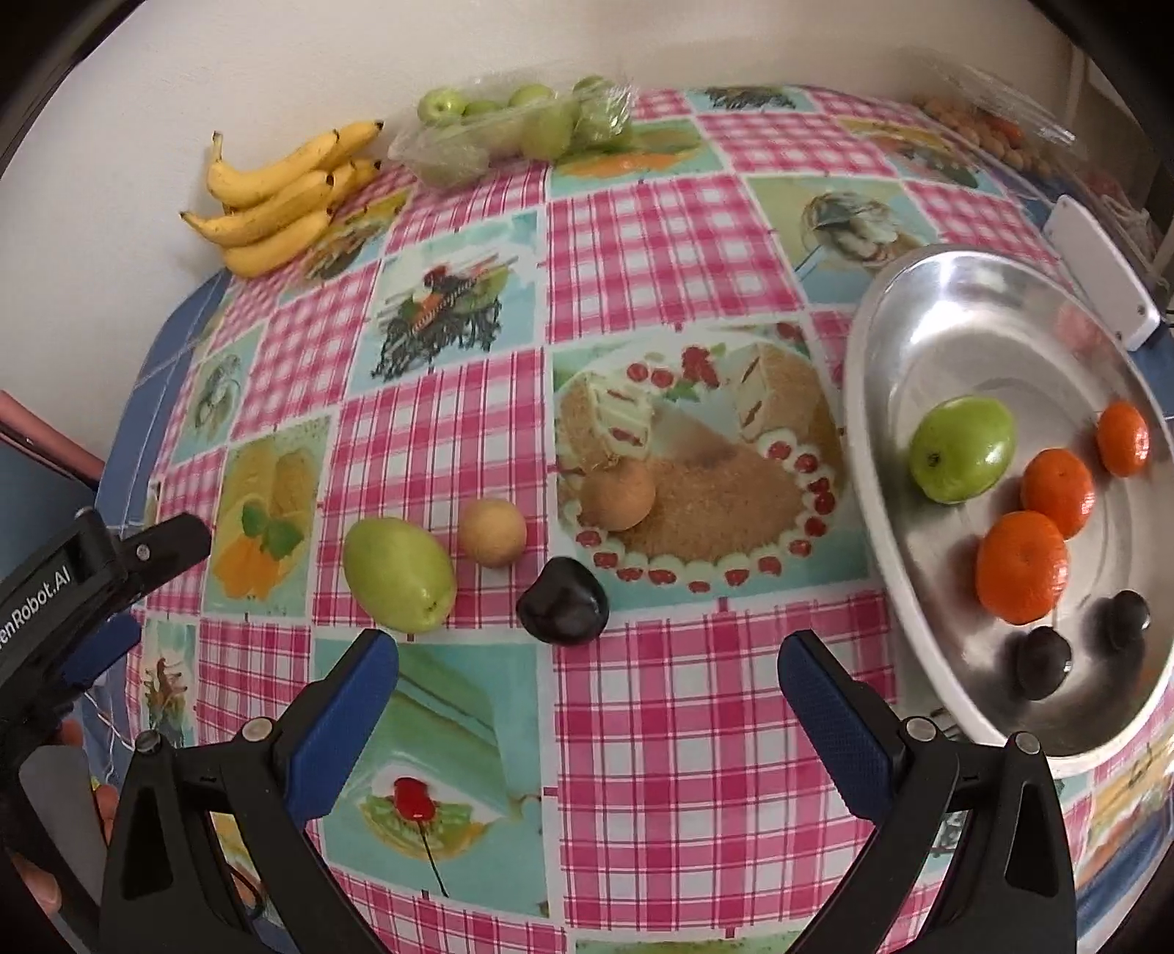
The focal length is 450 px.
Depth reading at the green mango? 14.2 centimeters
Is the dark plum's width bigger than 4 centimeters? No
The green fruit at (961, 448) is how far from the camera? 11.0 centimeters
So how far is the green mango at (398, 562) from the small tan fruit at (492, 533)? 3.4 centimeters
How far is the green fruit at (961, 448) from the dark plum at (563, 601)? 14.3 centimeters
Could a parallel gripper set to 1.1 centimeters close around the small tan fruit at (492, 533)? No
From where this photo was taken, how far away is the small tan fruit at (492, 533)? 15.2 centimeters
